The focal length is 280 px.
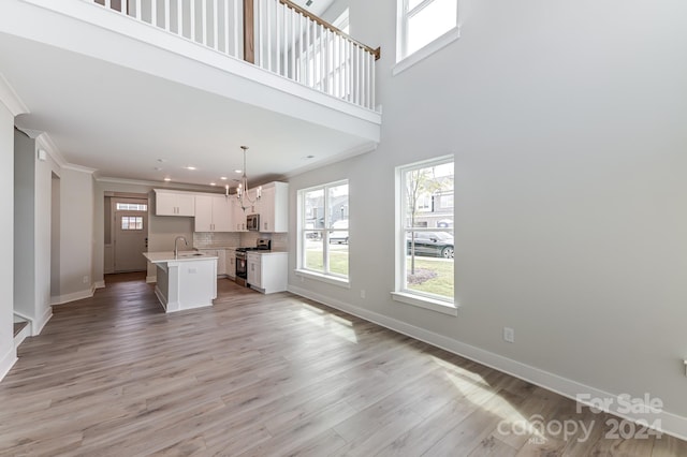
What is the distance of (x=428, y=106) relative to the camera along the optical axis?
3.35 meters

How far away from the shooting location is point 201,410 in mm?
2074

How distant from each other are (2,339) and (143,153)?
299cm

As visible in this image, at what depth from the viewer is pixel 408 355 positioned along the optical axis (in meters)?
2.99

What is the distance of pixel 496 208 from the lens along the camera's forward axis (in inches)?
108

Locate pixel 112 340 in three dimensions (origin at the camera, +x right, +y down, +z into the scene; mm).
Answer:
(-2733, 1325, 3354)

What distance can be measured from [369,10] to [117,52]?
3.55 metres

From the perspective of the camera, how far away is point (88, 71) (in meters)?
2.20

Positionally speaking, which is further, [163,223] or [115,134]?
[163,223]

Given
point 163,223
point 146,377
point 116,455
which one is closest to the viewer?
point 116,455

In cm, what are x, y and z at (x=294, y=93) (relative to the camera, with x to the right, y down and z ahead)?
(-53, -145, 305)

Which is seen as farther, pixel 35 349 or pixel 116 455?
pixel 35 349

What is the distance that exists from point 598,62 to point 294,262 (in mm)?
5175

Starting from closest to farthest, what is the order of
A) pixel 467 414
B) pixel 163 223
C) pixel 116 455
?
pixel 116 455
pixel 467 414
pixel 163 223

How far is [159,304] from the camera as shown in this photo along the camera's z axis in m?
5.01

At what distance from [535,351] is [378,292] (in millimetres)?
1948

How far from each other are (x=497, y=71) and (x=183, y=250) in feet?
26.1

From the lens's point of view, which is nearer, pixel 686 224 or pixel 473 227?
pixel 686 224

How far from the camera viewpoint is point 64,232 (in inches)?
203

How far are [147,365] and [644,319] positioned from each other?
413cm

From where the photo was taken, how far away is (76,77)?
2.29 m

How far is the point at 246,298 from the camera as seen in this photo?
17.7 ft

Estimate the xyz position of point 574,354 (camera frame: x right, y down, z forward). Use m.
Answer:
(1.85, 1.01, 2.27)
